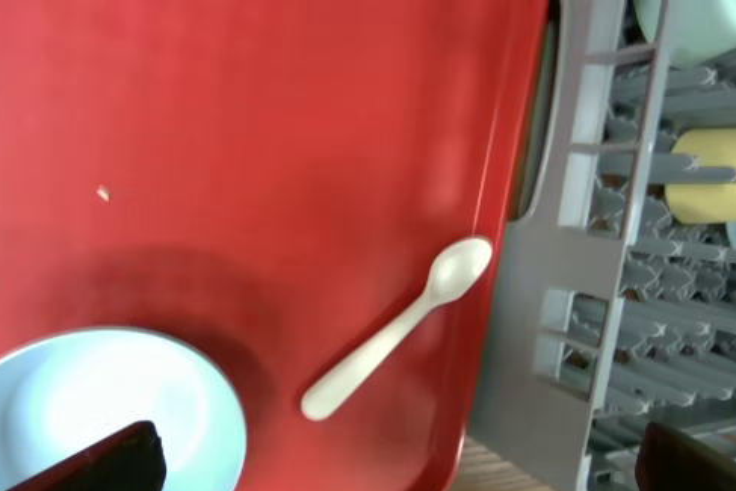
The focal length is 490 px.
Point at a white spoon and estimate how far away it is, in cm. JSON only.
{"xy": [461, 262], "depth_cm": 32.1}
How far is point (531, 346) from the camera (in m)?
0.315
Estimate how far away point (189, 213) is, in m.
0.247
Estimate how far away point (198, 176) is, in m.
0.246
